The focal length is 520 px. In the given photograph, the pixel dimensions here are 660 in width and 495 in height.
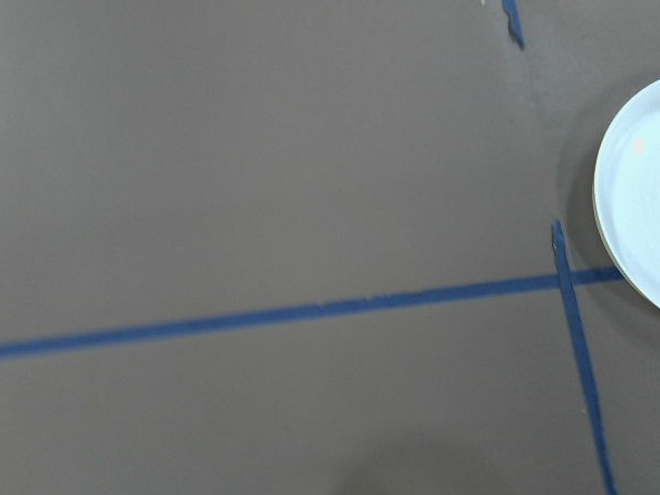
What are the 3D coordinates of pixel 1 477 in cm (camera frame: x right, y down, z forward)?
(-22.1, 15.5, 34.5)

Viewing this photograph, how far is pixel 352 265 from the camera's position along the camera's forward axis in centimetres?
36.2

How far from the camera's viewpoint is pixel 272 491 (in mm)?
338

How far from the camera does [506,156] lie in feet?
1.219

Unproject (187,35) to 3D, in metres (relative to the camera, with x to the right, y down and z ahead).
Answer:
(-0.109, -0.163, 0.395)

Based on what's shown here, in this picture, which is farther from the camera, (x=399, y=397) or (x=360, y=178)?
(x=360, y=178)

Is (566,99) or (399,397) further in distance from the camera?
(566,99)

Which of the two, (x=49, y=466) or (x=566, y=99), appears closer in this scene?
(x=49, y=466)

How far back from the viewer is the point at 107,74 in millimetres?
391

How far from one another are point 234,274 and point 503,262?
18.7cm

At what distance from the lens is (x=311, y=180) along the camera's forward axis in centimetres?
37.3

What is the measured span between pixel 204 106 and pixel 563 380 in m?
0.317

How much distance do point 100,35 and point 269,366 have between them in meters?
0.284

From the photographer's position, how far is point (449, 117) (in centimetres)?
37.8

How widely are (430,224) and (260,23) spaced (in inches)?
7.93

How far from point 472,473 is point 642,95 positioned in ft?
0.925

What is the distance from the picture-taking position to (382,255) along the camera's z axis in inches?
14.26

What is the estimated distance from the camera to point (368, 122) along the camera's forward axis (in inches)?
14.94

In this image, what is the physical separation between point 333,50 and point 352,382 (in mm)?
244

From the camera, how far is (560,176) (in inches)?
14.47

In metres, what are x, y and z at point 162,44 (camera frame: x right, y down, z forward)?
(-0.128, -0.156, 0.394)
